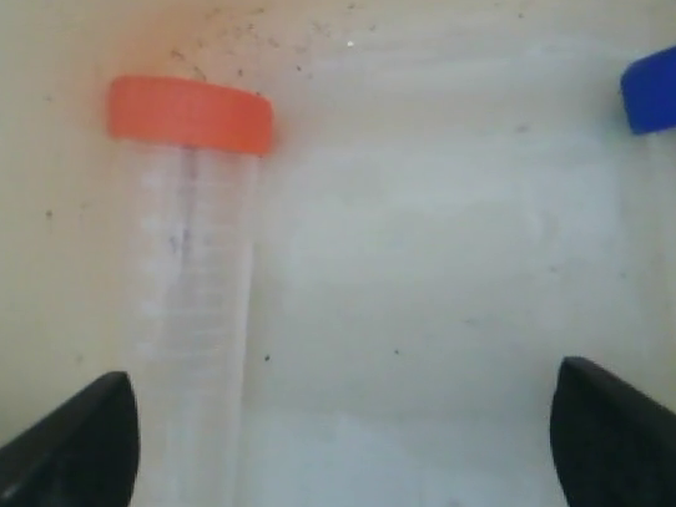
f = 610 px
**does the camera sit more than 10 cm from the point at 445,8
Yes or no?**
yes

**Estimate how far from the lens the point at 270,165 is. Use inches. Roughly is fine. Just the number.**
6

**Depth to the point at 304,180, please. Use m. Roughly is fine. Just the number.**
0.14

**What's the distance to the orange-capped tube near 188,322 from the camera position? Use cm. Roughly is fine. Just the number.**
15

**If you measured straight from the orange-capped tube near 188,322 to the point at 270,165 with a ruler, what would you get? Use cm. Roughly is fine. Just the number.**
4

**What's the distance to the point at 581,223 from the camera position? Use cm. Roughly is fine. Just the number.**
13

